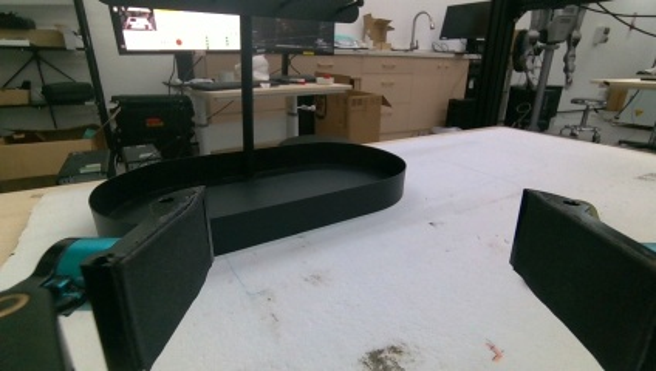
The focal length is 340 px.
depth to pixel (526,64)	131.3 inches
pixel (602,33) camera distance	147.9 inches
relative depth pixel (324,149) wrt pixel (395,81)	-101.6 inches
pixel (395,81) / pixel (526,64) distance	56.9 inches
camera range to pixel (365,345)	6.6 inches
